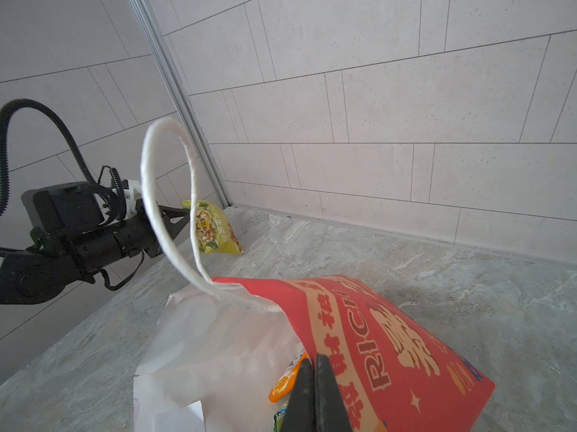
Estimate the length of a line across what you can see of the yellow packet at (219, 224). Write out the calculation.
True span ≈ 10.4 cm
Endpoints: (219, 208), (219, 252)
Span in pixels = 252 - 208 = 44 px
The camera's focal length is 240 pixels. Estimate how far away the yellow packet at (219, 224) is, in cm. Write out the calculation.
Depth = focal length * true span / span in pixels = 240 * 10.4 / 44 = 56.7 cm
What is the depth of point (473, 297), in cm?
41.6
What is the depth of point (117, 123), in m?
0.621
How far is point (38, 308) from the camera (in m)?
0.551
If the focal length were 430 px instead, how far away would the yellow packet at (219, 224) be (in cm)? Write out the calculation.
Depth = focal length * true span / span in pixels = 430 * 10.4 / 44 = 101.6 cm
